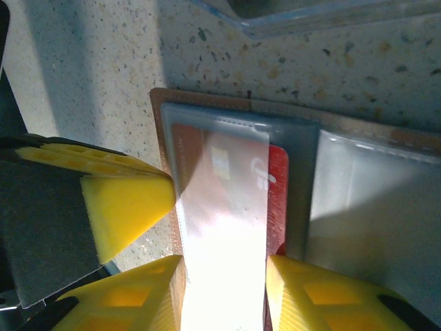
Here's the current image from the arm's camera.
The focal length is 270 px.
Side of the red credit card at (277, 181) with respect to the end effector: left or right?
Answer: right
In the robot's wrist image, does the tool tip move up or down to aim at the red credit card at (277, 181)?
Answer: up
